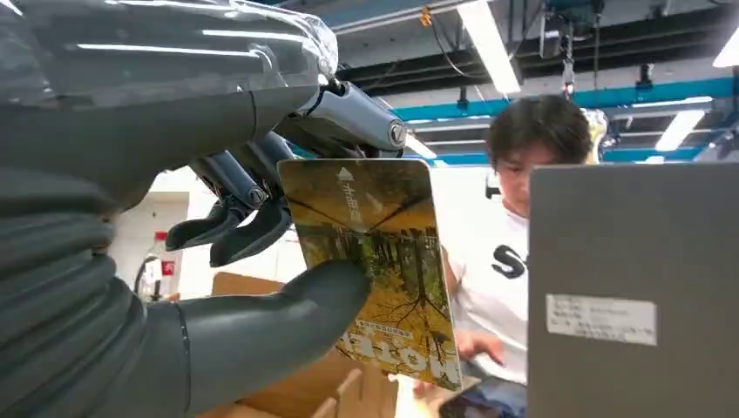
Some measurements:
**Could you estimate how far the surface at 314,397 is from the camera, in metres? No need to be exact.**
About 0.24 m from the camera.

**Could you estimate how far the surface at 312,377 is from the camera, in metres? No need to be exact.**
About 0.24 m from the camera.

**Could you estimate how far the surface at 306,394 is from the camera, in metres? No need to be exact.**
About 0.24 m from the camera.

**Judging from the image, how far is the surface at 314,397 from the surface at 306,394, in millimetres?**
Close to 6 mm.

